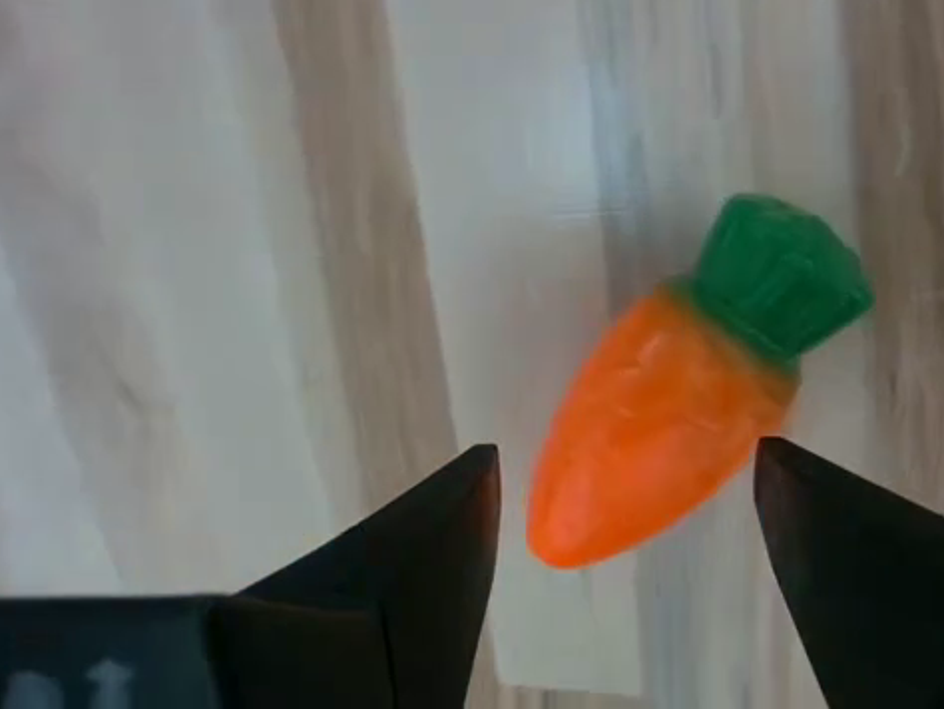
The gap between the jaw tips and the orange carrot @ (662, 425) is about 1.4 cm.
